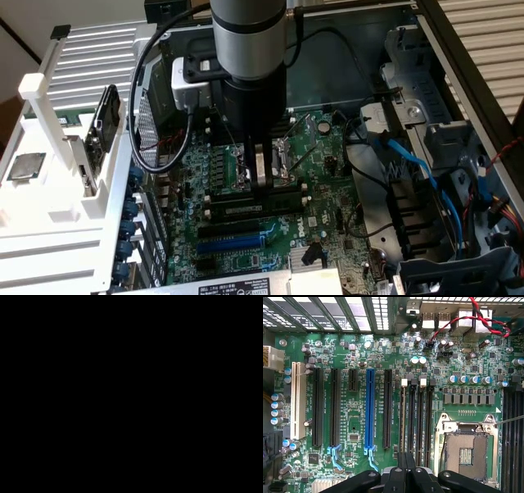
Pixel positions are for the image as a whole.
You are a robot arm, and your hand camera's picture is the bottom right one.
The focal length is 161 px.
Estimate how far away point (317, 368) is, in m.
0.182
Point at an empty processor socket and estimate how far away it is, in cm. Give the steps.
Position in the image: (466, 454)
Edges: (445, 455), (485, 457)
Span in the image = sqrt((485 - 445)**2 + (457 - 455)**2) = 40 px
Actual span ~ 4.9 cm
Distance from the camera = focal length * actual span / span in the image = 161 * 4.9 / 40 = 19.7 cm
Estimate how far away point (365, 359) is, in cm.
19.3
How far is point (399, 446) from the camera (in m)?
0.193
